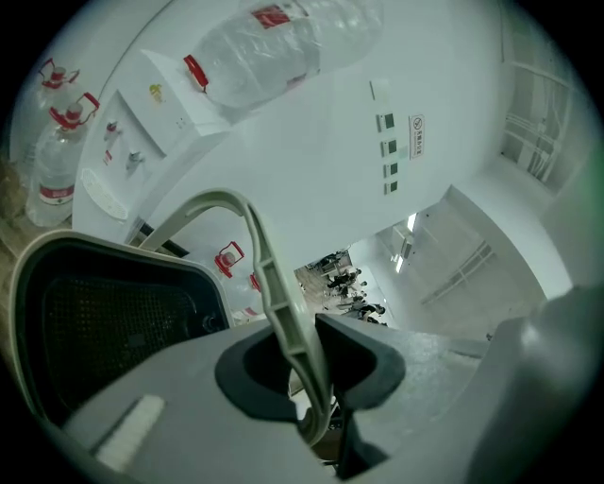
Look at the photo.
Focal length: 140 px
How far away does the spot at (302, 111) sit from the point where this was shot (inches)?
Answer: 16.1 in
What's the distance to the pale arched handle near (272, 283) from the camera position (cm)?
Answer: 8.7 cm
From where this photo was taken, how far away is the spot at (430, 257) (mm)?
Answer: 3116 mm
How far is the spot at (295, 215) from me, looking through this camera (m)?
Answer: 0.769 m
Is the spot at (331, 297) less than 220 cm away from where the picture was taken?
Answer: No
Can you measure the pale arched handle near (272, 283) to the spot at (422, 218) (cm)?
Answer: 403.9 cm
